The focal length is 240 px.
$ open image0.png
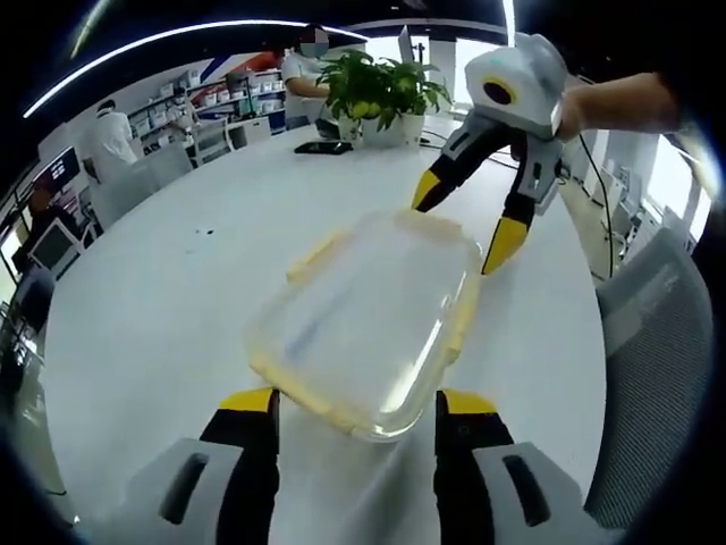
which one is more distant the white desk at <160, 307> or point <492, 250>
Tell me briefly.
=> Looks like the white desk at <160, 307>.
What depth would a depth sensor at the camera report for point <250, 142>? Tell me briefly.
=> Looks like 99 inches.
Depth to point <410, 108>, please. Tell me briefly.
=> Somewhere near 22 inches.
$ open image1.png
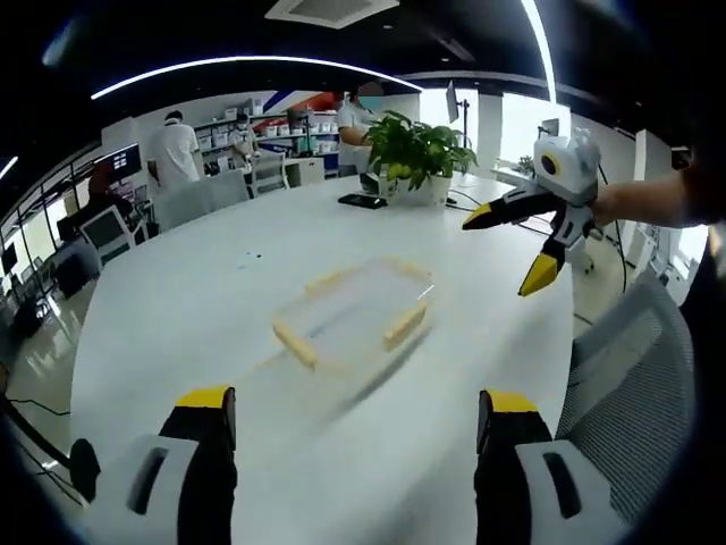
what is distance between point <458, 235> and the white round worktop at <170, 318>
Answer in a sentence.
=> It comes to 26 inches.
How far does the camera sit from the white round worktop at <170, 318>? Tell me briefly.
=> About 12 inches from the camera.
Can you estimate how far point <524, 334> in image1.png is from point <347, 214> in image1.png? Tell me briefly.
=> About 23 inches.
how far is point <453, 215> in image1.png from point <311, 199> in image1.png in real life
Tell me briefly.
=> Just about 21 inches.
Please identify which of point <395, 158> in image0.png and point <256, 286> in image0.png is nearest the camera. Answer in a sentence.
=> That's point <256, 286> in image0.png.
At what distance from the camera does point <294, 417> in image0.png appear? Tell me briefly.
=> About 6 inches from the camera.
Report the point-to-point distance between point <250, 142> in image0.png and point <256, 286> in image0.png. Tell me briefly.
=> Close to 125 inches.
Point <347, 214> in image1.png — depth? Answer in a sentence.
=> The depth is 28 inches.
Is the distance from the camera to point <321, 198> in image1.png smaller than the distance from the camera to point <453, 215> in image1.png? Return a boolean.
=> false
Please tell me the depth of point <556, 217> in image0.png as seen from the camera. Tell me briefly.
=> Approximately 15 inches.
